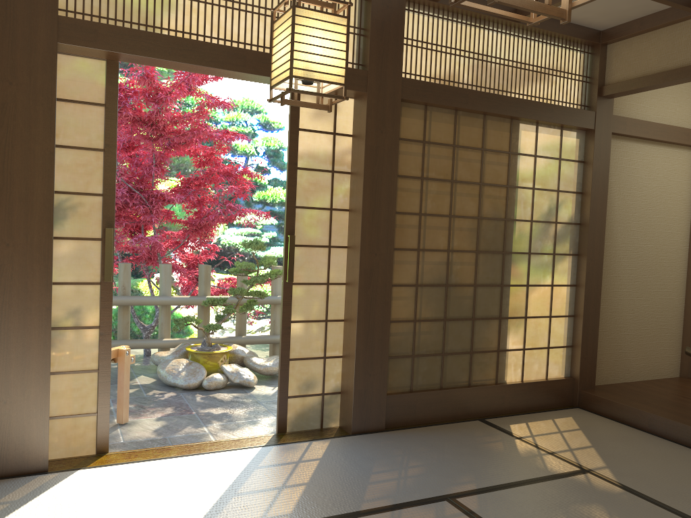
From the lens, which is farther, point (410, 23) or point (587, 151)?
point (587, 151)

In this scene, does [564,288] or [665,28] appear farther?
[564,288]

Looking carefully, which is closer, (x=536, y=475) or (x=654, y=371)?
(x=536, y=475)

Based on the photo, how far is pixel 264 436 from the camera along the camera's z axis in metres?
3.85

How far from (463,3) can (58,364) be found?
9.82 ft

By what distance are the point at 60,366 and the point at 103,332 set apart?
0.94 feet

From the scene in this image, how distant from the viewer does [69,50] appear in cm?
317

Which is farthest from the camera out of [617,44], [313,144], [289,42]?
[617,44]

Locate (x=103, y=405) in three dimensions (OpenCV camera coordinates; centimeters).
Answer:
(-139, 84, 343)

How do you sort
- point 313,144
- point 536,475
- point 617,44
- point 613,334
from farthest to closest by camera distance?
point 613,334 → point 617,44 → point 313,144 → point 536,475

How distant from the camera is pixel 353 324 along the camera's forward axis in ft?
12.9

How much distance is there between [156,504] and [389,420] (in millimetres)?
1749

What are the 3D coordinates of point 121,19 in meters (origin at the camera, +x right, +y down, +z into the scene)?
(-1.22, -1.30, 3.25)

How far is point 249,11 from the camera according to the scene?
3554 mm

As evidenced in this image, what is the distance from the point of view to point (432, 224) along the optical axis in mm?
4222

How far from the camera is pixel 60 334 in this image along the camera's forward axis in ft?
10.9

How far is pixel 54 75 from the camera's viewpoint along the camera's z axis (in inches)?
120

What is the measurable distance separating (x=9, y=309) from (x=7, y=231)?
15.5 inches

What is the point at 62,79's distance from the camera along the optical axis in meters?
3.24

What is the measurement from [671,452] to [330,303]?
94.5 inches

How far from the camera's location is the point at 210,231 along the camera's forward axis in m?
7.08

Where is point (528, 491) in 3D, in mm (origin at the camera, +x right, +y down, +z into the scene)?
(968, 1229, 3163)

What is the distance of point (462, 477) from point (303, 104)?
2.23 metres
